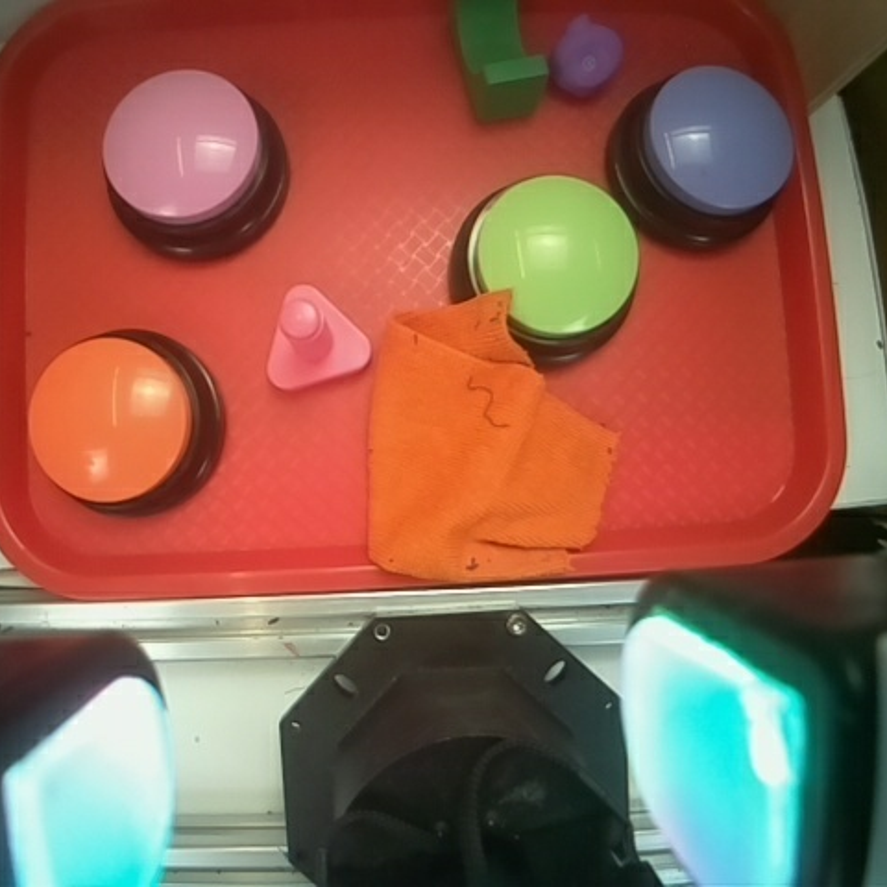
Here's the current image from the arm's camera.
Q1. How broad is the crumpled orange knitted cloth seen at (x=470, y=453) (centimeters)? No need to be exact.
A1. 12 centimeters

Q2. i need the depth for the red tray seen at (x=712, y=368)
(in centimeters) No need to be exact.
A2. 30 centimeters

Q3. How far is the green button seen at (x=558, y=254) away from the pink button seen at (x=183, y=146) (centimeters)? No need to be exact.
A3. 17 centimeters

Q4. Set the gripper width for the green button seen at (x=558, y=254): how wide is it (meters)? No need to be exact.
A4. 0.08 meters

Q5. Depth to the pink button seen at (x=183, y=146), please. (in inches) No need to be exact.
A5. 10 inches

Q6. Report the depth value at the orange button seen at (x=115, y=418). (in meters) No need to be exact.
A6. 0.25 meters

